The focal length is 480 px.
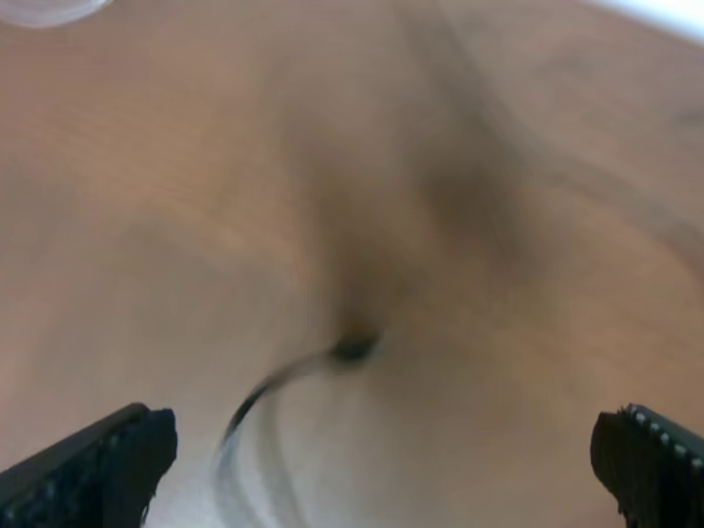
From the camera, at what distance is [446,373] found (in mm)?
291

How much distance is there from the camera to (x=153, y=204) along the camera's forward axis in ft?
1.030

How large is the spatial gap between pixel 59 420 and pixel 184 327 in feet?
0.265

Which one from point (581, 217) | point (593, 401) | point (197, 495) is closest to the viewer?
point (197, 495)

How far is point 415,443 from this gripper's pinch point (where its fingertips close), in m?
0.199

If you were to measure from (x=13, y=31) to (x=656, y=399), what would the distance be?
0.498 meters

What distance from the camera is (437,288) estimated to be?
306mm

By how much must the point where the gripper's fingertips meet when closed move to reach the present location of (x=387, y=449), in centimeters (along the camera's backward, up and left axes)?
(-18.2, -7.4, -1.5)

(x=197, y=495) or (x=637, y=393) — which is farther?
(x=637, y=393)

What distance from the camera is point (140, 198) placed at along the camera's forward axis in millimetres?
314

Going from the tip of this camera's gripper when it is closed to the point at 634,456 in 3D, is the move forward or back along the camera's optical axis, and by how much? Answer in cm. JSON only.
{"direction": "back", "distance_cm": 1.7}

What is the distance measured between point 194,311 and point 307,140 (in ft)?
0.447

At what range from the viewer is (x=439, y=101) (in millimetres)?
346

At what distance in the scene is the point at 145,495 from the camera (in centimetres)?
9.0

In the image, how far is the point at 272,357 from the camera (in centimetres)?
28.9

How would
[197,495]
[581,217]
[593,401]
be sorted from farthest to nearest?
[581,217] → [593,401] → [197,495]

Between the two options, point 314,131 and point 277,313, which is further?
point 314,131

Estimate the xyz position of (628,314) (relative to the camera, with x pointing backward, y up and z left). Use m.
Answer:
(-0.305, -0.034, -0.186)

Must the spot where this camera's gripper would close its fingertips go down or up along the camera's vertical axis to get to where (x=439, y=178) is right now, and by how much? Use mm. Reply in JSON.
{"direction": "up", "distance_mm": 93}

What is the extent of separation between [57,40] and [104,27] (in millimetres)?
32

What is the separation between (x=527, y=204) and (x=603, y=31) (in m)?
0.175

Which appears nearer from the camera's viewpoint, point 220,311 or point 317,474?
point 317,474

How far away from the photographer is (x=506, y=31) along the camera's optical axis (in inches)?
14.42

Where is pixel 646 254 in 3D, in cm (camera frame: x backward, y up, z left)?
(-31.8, 0.7, -20.6)

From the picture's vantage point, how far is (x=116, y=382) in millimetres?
282

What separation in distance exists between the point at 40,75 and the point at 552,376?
0.394m

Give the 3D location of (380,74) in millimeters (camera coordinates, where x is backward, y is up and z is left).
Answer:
(-350, 140, -22)
